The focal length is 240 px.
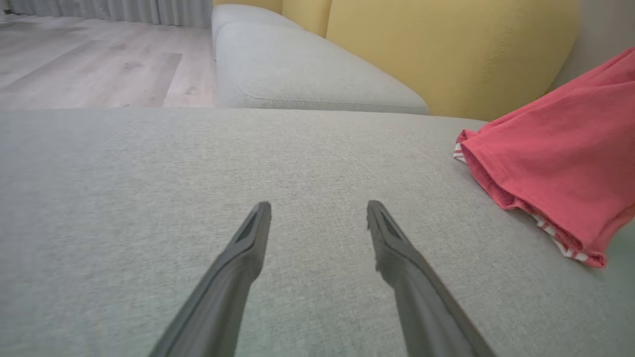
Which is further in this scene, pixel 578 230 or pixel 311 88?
pixel 311 88

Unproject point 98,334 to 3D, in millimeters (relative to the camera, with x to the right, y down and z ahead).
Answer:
(-106, 70, 110)

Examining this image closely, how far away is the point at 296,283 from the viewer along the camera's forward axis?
14.7cm

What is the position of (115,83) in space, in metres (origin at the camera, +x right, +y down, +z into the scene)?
(-1.092, -0.574, 1.260)

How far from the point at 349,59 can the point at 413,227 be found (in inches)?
31.46

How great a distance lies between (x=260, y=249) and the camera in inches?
3.31

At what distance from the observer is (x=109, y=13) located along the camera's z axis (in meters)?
2.579

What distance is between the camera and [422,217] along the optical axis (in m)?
0.208

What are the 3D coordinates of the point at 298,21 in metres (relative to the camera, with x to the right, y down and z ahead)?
(-0.141, -1.280, 1.817)

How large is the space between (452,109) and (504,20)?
0.227 meters

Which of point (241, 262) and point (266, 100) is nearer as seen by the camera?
point (241, 262)

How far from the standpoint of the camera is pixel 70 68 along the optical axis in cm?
133.2

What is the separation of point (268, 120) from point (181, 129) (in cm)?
10.4

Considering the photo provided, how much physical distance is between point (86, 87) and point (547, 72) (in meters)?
1.894

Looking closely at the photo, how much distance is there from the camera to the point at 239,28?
1.048 m

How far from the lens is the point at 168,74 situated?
1476 mm

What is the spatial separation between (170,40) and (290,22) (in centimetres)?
134.7

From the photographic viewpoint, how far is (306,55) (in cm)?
74.9

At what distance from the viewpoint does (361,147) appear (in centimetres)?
28.6

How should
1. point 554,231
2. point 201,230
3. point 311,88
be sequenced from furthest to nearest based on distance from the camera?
1. point 311,88
2. point 554,231
3. point 201,230

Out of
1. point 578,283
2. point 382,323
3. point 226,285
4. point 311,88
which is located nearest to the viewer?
point 226,285

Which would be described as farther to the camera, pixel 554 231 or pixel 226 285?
pixel 554 231

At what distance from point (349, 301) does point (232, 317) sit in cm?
9.6
